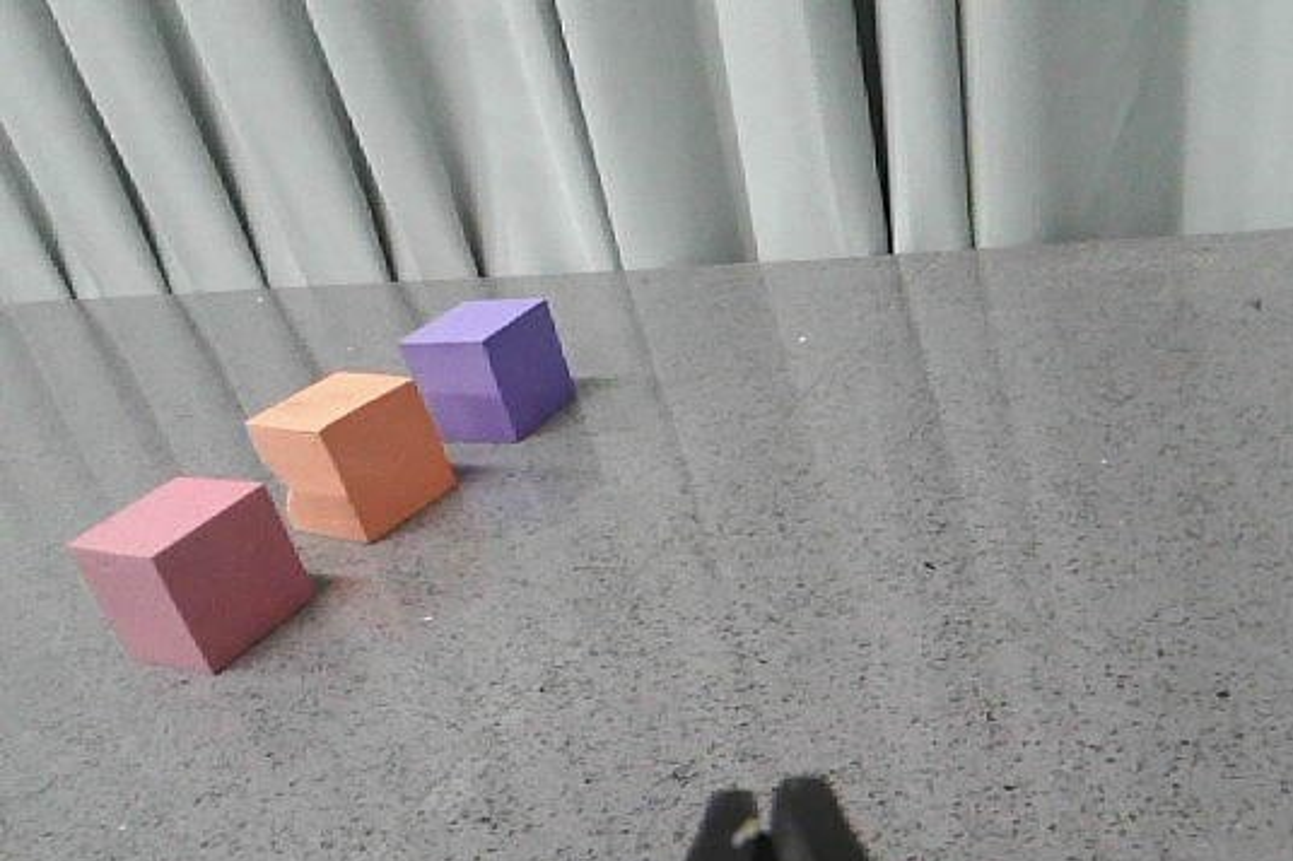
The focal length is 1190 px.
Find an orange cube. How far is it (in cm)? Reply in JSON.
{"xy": [355, 452], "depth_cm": 56.0}
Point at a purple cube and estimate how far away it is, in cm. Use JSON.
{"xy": [490, 370], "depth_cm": 62.5}
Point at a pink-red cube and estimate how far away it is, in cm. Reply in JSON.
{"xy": [196, 570], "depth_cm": 48.6}
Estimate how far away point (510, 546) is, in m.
0.543
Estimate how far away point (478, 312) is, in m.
0.661
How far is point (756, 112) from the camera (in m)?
0.772
